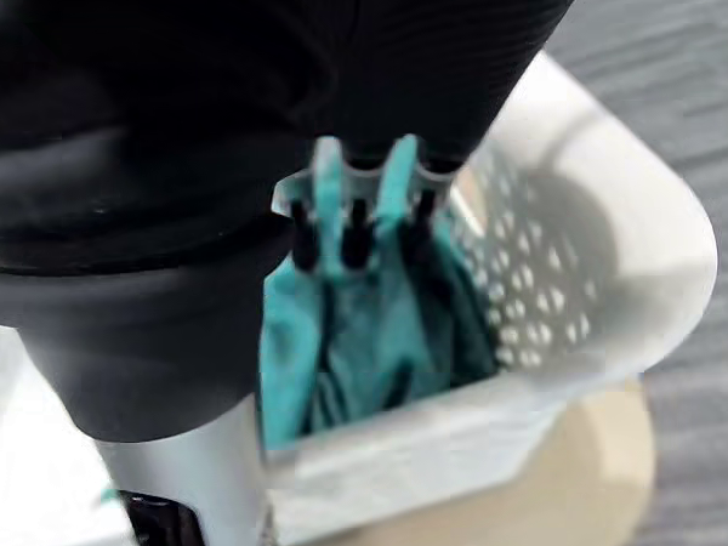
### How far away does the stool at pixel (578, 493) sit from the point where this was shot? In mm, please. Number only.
181

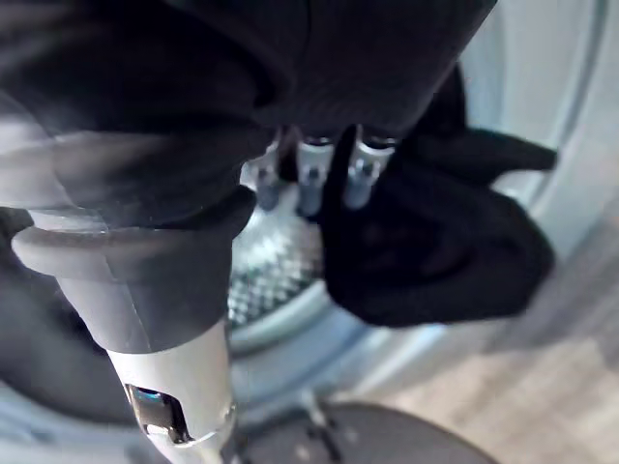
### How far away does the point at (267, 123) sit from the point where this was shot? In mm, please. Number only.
71

